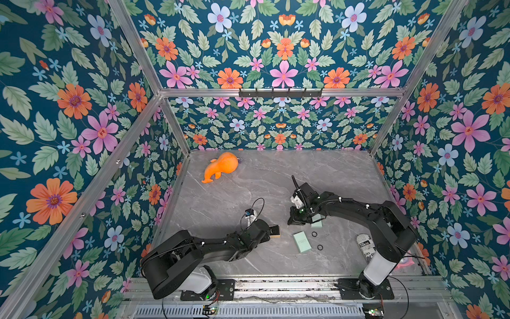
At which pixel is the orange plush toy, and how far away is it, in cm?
(227, 162), 108.3 cm
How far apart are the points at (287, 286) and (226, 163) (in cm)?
65.9
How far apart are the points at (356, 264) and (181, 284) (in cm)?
68.6
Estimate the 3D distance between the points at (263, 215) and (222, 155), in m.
0.41
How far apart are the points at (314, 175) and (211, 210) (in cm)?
59.2
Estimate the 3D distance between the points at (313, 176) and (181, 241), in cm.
79.6
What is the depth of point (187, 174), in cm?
111.9
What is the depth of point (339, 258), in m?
0.83
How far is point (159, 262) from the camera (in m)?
0.45
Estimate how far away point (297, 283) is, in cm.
77.0
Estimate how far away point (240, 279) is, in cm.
78.2
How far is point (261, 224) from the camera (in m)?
0.70
